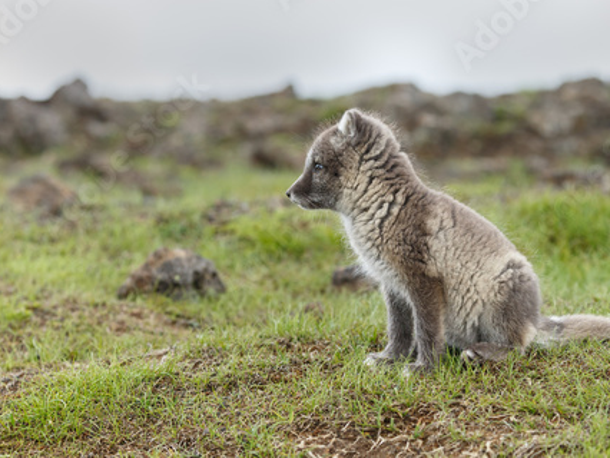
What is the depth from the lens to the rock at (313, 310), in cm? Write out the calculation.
Opposite edges: (303, 310), (323, 310)
Physical span across the line of sight ≈ 22.6 cm
Span in pixels = 323 − 303 = 20 px
Focal length ≈ 660 px
Distance from the camera = focal length × physical span ÷ span in pixels = 660 × 22.6 ÷ 20 = 745.8 cm
